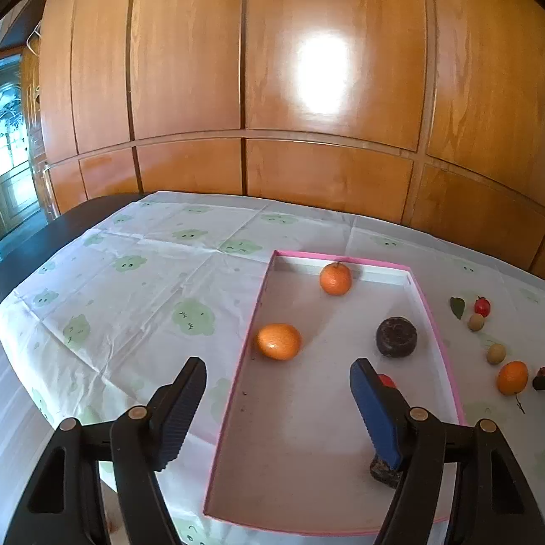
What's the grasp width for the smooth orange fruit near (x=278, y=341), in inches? Around 1.5 in across.
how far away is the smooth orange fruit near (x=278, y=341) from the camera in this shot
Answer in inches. Maybe 8.7 in.
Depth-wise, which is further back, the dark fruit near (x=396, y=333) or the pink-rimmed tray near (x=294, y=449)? The dark fruit is farther.
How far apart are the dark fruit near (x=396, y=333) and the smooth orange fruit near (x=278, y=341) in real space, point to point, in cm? My estimate is 11.8 cm.
